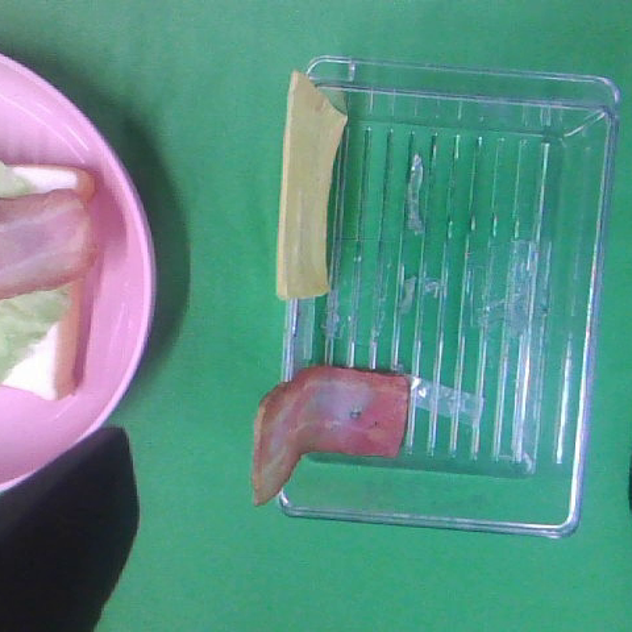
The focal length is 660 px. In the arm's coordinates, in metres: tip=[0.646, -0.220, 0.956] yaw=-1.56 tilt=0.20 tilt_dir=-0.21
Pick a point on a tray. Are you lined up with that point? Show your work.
Tray: pixel (470, 203)
Where the gripper would land: (344, 282)
Gap right in the image: about 0.062 m
Gap up in the image: about 0.039 m
Image right, in the arm's axes = (cos(yaw), sin(yaw)) = (cos(-1.56), sin(-1.56)) = (0.011, -1.000)
Image up, in the arm's axes = (-sin(yaw), cos(yaw)) = (1.000, 0.011)
Move = gap right * image right + gap up * image up = 0.062 * (0.011, -1.000) + 0.039 * (1.000, 0.011) = (0.040, -0.062) m
Goal = tip + move = (0.646, -0.220) + (0.040, -0.062) = (0.686, -0.282) m
Length of the move = sqrt(0.040^2 + (-0.062)^2) = 0.074 m
Lined up (within 0.02 m)? 0.074 >= 0.02, so no
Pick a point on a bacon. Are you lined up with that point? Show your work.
Bacon: pixel (23, 244)
Where the gripper would land: (344, 282)
Gap right in the image: about -0.144 m
Gap up in the image: about 0.021 m
Image right, in the arm's axes = (cos(yaw), sin(yaw)) = (cos(-1.56), sin(-1.56)) = (0.011, -1.000)
Image up, in the arm's axes = (-sin(yaw), cos(yaw)) = (1.000, 0.011)
Move = gap right * image right + gap up * image up = -0.144 * (0.011, -1.000) + 0.021 * (1.000, 0.011) = (0.019, 0.144) m
Goal = tip + move = (0.646, -0.220) + (0.019, 0.144) = (0.665, -0.076) m
Length of the move = sqrt(0.019^2 + 0.144^2) = 0.145 m
Lined up (within 0.02 m)? 0.145 >= 0.02, so no
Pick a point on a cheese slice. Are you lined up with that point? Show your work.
Cheese slice: pixel (315, 124)
Where the gripper would land: (344, 282)
Gap right in the image: about -0.013 m
Gap up in the image: about 0.073 m
Image right, in the arm's axes = (cos(yaw), sin(yaw)) = (cos(-1.56), sin(-1.56)) = (0.011, -1.000)
Image up, in the arm's axes = (-sin(yaw), cos(yaw)) = (1.000, 0.011)
Move = gap right * image right + gap up * image up = -0.013 * (0.011, -1.000) + 0.073 * (1.000, 0.011) = (0.073, 0.014) m
Goal = tip + move = (0.646, -0.220) + (0.073, 0.014) = (0.719, -0.206) m
Length of the move = sqrt(0.073^2 + 0.014^2) = 0.074 m
Lined up (within 0.02 m)? 0.074 >= 0.02, so no
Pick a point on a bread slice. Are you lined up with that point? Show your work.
Bread slice: pixel (46, 374)
Where the gripper would land: (344, 282)
Gap right in the image: about -0.138 m
Gap up in the image: about -0.041 m
Image right, in the arm's axes = (cos(yaw), sin(yaw)) = (cos(-1.56), sin(-1.56)) = (0.011, -1.000)
Image up, in the arm's axes = (-sin(yaw), cos(yaw)) = (1.000, 0.011)
Move = gap right * image right + gap up * image up = -0.138 * (0.011, -1.000) + (-0.041) * (1.000, 0.011) = (-0.043, 0.138) m
Goal = tip + move = (0.646, -0.220) + (-0.043, 0.138) = (0.603, -0.082) m
Length of the move = sqrt((-0.043)^2 + 0.138^2) = 0.145 m
Lined up (within 0.02 m)? 0.145 >= 0.02, so no
